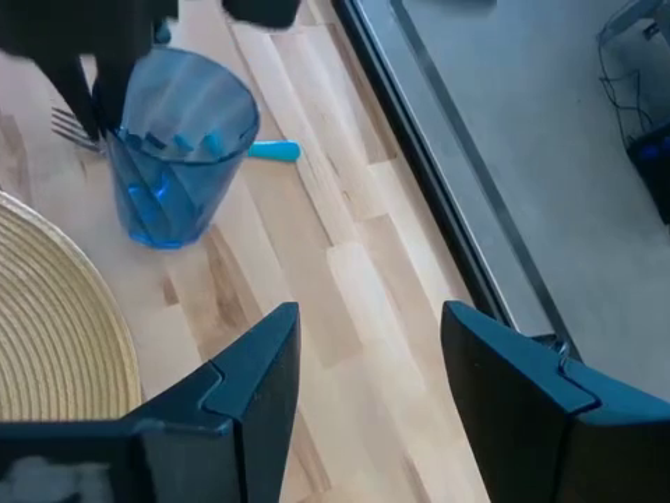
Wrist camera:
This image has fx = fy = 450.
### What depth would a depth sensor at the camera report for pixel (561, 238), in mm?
1893 millimetres.

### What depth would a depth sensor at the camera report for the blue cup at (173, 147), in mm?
266 millimetres.

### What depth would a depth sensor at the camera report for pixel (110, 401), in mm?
305 millimetres.

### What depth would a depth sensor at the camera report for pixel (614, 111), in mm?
2409 millimetres.

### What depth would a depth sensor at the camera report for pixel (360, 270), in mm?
425 millimetres.

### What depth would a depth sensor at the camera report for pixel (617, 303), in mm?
1905 millimetres.

